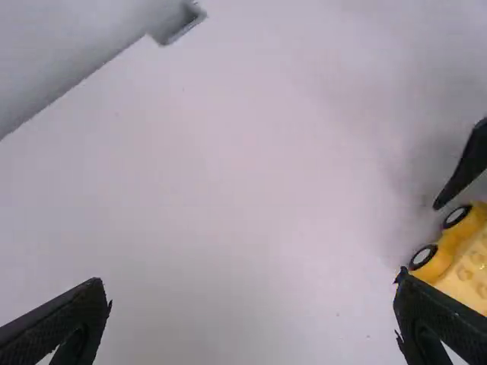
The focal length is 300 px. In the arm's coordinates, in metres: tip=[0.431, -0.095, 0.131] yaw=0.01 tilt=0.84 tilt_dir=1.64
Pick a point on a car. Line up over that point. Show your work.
Car: at (462, 266)
Going straight down, the gripper lands at: (264, 299)
Offset right in the picture ≈ 0.144 m
Offset up in the picture ≈ 0.021 m
Picture right, in the arm's axes = (cos(yaw), sin(yaw)) = (cos(0.01), sin(0.01)) = (1.000, 0.010)
Picture up, in the arm's axes = (-sin(yaw), cos(yaw)) = (-0.010, 1.000)
Move = offset right × picture right + offset up × picture up = 0.144 × (1.000, 0.010) + 0.021 × (-0.010, 1.000) = (0.144, 0.022) m
New position = tip + move = (0.431, -0.095) + (0.144, 0.022) = (0.575, -0.073) m
Distance to move = √(0.144² + 0.022²) = 0.146 m
Lined up before moving (within 0.02 m)? 0.146 ≥ 0.02, so no
